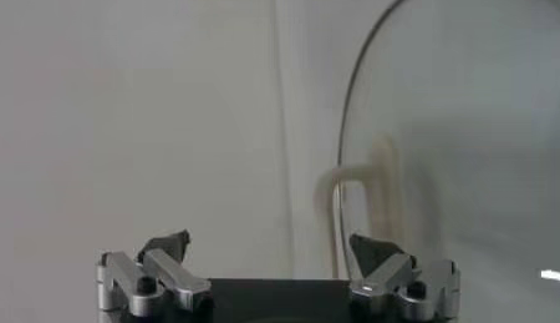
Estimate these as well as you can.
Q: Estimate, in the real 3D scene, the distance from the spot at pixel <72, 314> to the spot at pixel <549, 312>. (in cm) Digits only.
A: 57.2
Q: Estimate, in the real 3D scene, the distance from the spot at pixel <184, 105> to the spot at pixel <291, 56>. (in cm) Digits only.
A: 17.2
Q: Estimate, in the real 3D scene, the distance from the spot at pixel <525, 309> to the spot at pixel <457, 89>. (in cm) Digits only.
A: 11.4
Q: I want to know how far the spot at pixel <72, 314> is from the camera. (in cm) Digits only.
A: 56.3
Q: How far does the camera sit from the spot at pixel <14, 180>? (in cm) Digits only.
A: 54.5
